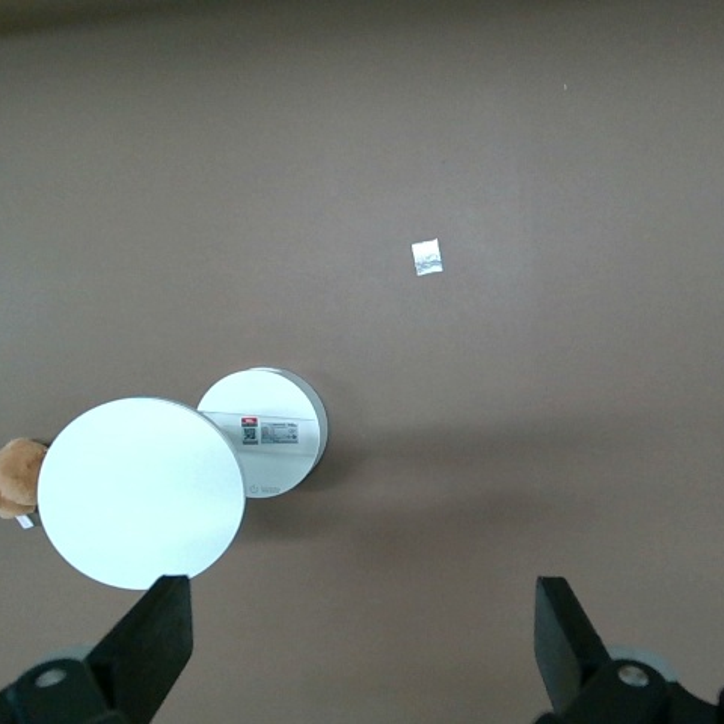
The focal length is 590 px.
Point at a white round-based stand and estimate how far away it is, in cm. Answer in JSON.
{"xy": [267, 408], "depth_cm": 52.9}
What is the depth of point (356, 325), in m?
0.546
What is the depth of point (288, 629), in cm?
57.3
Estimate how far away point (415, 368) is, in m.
0.546
